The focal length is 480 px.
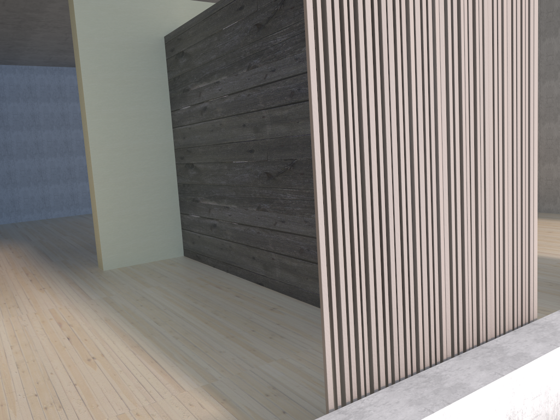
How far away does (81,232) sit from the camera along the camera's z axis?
703 centimetres

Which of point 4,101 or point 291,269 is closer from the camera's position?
point 291,269

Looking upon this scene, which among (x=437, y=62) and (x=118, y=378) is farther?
(x=118, y=378)

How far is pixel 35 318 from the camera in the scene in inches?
127

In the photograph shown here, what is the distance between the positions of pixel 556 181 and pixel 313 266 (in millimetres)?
4340

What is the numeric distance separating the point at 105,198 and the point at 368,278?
353 cm

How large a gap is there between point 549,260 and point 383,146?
3.03m

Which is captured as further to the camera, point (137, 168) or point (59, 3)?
point (59, 3)

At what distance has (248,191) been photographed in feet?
11.9

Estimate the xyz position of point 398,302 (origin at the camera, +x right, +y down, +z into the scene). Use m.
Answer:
(0.38, 0.29, 1.54)

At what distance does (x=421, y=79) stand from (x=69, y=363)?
7.03 ft

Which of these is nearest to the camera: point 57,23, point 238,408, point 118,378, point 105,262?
point 238,408

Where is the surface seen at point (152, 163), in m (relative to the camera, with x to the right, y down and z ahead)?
(-1.22, -0.44, 4.67)

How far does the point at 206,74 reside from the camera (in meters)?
3.99

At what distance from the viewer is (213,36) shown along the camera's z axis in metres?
3.81

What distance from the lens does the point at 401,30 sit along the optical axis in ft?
4.82

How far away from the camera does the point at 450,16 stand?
1574 mm

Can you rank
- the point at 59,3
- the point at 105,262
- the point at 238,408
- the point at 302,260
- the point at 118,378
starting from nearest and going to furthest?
the point at 238,408 < the point at 118,378 < the point at 302,260 < the point at 105,262 < the point at 59,3

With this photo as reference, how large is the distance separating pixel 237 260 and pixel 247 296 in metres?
0.56

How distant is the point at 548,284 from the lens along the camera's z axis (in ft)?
10.6

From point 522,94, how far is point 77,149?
28.9 ft

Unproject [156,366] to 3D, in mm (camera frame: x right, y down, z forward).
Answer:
(-605, 763, 2369)

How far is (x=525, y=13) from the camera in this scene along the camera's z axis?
5.95 ft
